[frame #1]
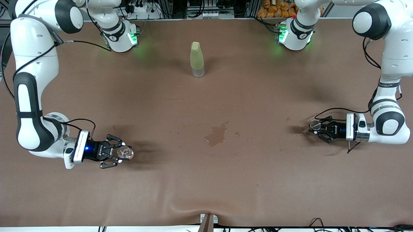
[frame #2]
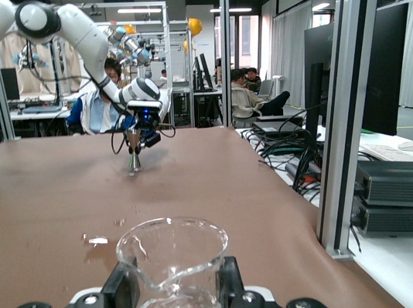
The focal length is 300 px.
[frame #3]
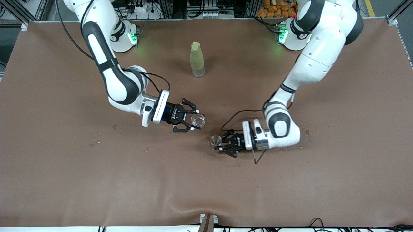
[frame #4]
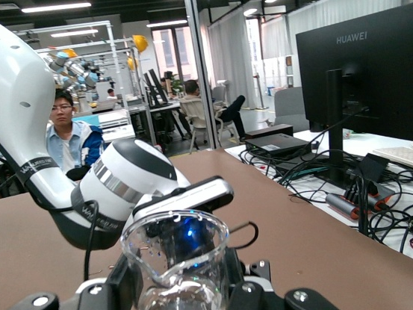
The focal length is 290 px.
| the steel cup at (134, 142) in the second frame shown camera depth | 95.0 cm |
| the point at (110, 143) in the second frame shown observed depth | 136.4 cm |
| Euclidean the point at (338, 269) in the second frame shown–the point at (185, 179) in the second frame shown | 50.7 cm |
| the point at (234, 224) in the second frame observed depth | 61.9 cm |
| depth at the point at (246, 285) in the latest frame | 11.6 cm |
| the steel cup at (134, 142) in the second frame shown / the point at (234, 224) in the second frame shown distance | 47.5 cm |
